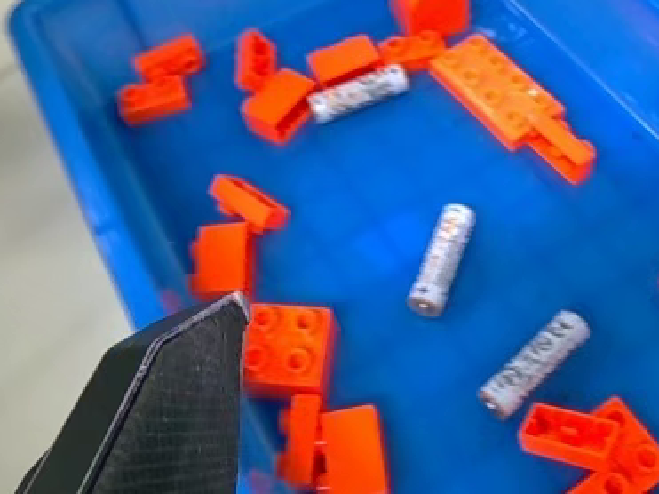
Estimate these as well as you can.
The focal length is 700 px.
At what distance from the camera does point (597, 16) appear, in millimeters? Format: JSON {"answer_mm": 277}
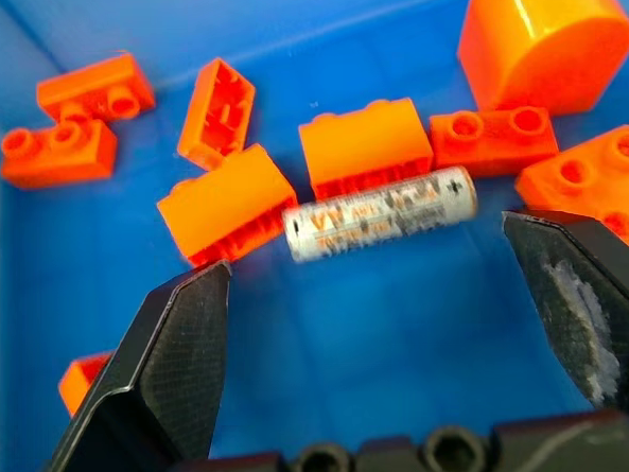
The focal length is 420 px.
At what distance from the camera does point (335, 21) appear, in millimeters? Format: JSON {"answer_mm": 143}
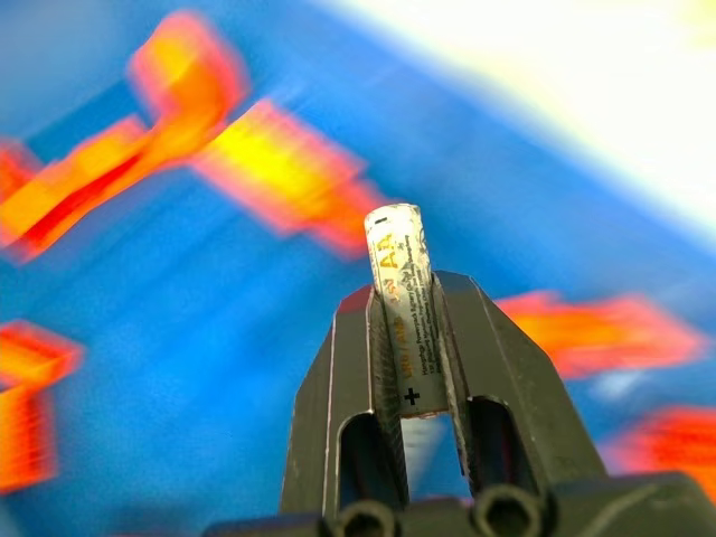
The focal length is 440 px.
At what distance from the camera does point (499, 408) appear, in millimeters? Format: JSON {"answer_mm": 61}
